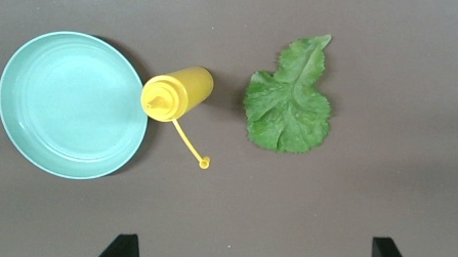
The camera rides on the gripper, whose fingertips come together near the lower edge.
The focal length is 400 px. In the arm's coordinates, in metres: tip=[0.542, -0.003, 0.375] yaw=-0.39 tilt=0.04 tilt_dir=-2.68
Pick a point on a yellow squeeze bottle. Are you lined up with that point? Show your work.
Yellow squeeze bottle: pixel (172, 94)
Going straight down, the gripper lands at: (282, 105)
Error right in the picture ≈ -0.103 m
Error up in the picture ≈ 0.034 m
Picture right, in the arm's axes = (cos(yaw), sin(yaw)) = (cos(-0.39), sin(-0.39)) = (0.925, -0.380)
Picture up, in the arm's axes = (-sin(yaw), cos(yaw)) = (0.380, 0.925)
Move = error right · picture right + error up · picture up = -0.103 · (0.925, -0.380) + 0.034 · (0.380, 0.925) = (-0.082, 0.071) m
Target = tip + move = (0.542, -0.003) + (-0.082, 0.071) = (0.460, 0.068) m
Distance to move = √((-0.082)² + 0.071²) = 0.108 m
Lined up (within 0.02 m)? 0.108 ≥ 0.02, so no
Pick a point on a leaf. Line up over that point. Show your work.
Leaf: pixel (288, 115)
Going straight down, the gripper lands at: (282, 105)
Error right in the picture ≈ 0.007 m
Error up in the picture ≈ -0.014 m
Picture right, in the arm's axes = (cos(yaw), sin(yaw)) = (cos(-0.39), sin(-0.39)) = (0.925, -0.380)
Picture up, in the arm's axes = (-sin(yaw), cos(yaw)) = (0.380, 0.925)
Move = error right · picture right + error up · picture up = 0.007 · (0.925, -0.380) + (-0.014) · (0.380, 0.925) = (0.001, -0.016) m
Target = tip + move = (0.542, -0.003) + (0.001, -0.016) = (0.543, -0.019) m
Distance to move = √(0.001² + (-0.016)²) = 0.016 m
Already lined up (within 0.02 m)? 0.016 < 0.02, so yes
